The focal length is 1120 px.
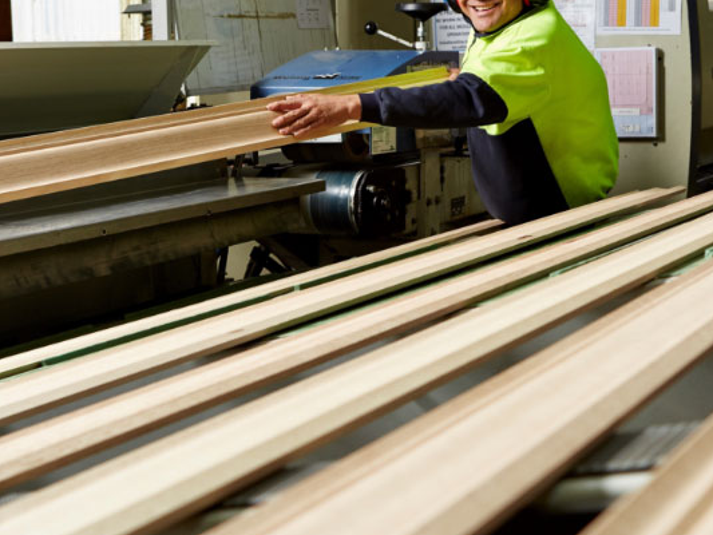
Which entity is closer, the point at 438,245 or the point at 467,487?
the point at 467,487

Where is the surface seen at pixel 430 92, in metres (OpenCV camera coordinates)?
(0.14, -0.33, 2.13)

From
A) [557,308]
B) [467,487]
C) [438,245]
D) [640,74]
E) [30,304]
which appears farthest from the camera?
[640,74]

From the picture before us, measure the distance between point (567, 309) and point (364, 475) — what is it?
1.64 feet

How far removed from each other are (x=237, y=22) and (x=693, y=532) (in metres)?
2.81

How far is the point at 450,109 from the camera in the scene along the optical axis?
216cm

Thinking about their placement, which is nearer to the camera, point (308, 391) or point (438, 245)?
point (308, 391)

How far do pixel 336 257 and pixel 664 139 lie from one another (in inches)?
40.3

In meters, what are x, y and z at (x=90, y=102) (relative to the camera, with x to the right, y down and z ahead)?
(-0.63, -0.39, 2.73)

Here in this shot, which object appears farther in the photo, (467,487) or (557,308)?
(557,308)

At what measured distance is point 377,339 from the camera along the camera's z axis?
104 centimetres

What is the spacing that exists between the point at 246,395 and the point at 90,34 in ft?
16.5

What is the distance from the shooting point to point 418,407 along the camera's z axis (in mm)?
937

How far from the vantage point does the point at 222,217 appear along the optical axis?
235cm

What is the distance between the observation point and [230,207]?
92.8 inches

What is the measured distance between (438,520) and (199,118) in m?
1.74

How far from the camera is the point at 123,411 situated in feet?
2.83

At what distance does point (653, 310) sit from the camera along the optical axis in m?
1.00

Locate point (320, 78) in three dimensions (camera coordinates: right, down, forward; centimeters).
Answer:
(-9, -47, 282)

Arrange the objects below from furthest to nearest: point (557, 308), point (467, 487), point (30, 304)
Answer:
point (30, 304), point (557, 308), point (467, 487)

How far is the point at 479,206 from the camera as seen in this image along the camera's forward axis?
10.4 feet

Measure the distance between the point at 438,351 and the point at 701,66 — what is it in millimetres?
2553

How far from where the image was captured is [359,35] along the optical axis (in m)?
3.75
